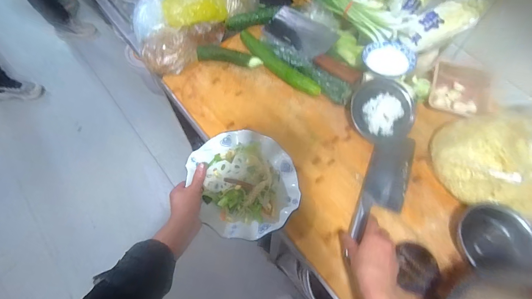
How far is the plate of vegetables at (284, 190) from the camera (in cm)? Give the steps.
Edges: (185, 185), (298, 185)
True size ≈ 21.7 cm
Size in pixels = 298 − 185 = 113 px
Focal length ≈ 290 px
Depth = focal length × true size ÷ size in pixels = 290 × 21.7 ÷ 113 = 55.7 cm
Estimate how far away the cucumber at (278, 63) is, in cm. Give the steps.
Edges: (240, 35), (319, 95)
True size ≈ 24.4 cm
Size in pixels = √((319 − 240)² + (95 − 35)²) = 99 px
Depth = focal length × true size ÷ size in pixels = 290 × 24.4 ÷ 99 = 71.5 cm
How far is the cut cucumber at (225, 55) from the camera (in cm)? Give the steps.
Edges: (196, 52), (262, 61)
True size ≈ 16.8 cm
Size in pixels = √((262 − 196)² + (61 − 52)²) = 67 px
Depth = focal length × true size ÷ size in pixels = 290 × 16.8 ÷ 67 = 72.7 cm
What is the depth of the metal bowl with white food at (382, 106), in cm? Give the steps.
Edges: (349, 109), (415, 109)
True size ≈ 14.5 cm
Size in pixels = 415 − 349 = 66 px
Depth = focal length × true size ÷ size in pixels = 290 × 14.5 ÷ 66 = 63.7 cm
